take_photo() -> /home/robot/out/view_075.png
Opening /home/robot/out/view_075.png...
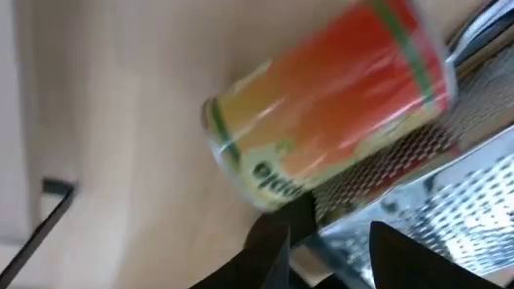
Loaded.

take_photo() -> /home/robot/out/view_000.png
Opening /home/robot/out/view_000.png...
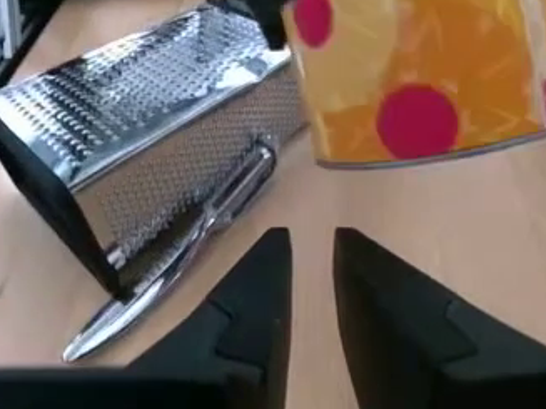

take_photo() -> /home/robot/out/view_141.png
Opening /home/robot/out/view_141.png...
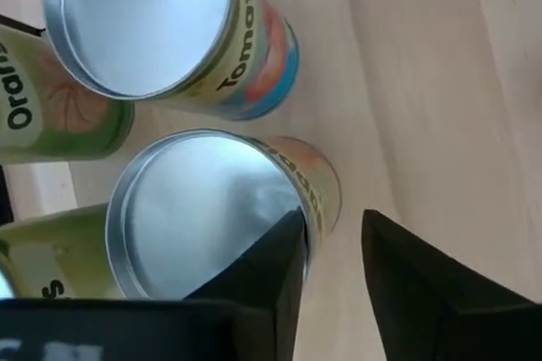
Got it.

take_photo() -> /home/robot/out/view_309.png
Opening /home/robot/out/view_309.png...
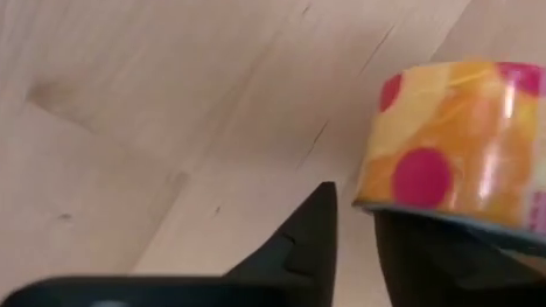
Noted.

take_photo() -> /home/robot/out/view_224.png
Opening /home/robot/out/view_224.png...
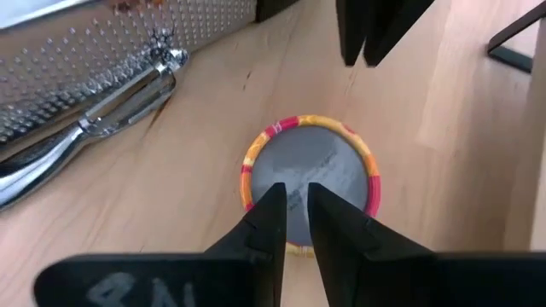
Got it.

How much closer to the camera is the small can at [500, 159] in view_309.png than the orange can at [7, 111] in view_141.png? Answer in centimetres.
7.6 cm.
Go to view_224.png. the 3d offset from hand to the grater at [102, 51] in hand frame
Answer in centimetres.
Left 8.3 cm, up 5.5 cm, forward 2.9 cm.
